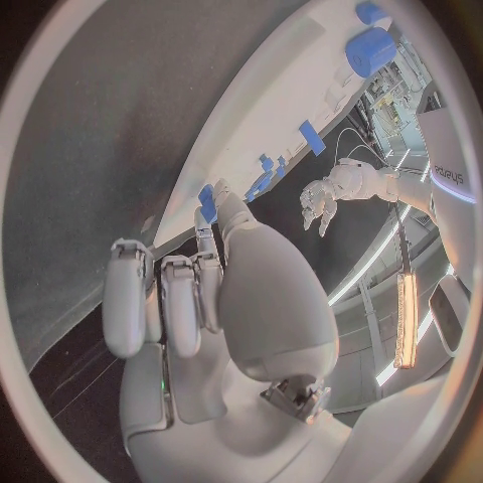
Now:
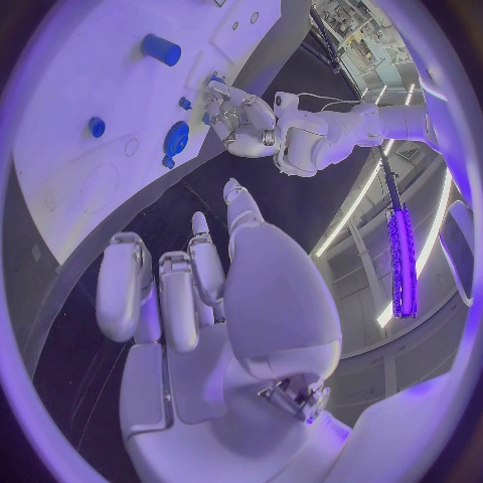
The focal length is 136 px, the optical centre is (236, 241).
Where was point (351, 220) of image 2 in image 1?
[362, 279]
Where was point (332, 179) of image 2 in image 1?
[351, 238]
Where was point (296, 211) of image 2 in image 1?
[315, 262]
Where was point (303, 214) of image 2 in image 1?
[320, 266]
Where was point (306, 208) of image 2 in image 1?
[324, 261]
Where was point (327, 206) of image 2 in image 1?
[343, 263]
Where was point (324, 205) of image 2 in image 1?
[341, 261]
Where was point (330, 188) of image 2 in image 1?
[348, 246]
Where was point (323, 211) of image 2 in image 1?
[339, 267]
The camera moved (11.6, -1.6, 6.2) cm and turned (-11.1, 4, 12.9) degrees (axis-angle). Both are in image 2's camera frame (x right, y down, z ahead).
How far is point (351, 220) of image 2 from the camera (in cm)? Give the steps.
Match in image 1: (362, 279)
Lens distortion: too large to triangulate
Depth ≈ 212.8 cm
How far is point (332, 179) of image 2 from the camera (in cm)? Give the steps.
Match in image 1: (351, 238)
Lens distortion: too large to triangulate
Depth ≈ 100.8 cm
